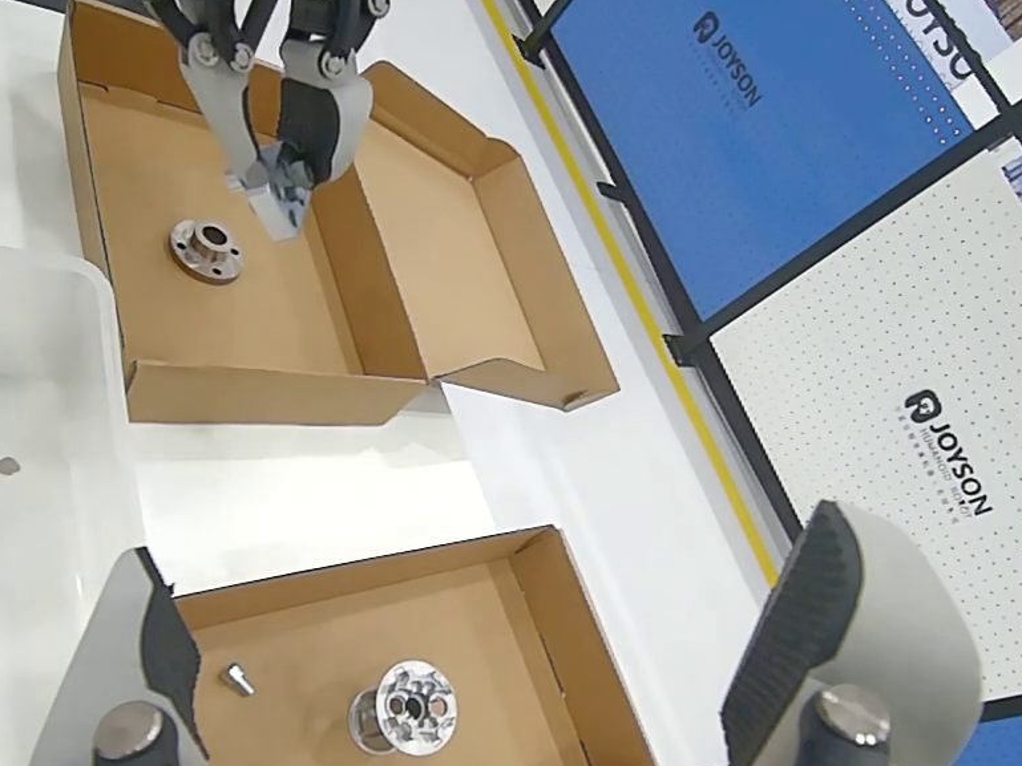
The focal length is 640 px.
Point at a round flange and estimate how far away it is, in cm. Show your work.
Pixel: (202, 247)
Edge pixels: (170, 251), (239, 251)
Size in pixels = 239 - 170 = 69 px
True size: about 4.9 cm
Distance = focal length * true size / size in pixels = 640 * 4.9 / 69 = 45.4 cm
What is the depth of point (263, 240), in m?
0.524
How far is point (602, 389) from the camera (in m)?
0.652
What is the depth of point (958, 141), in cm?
167.8
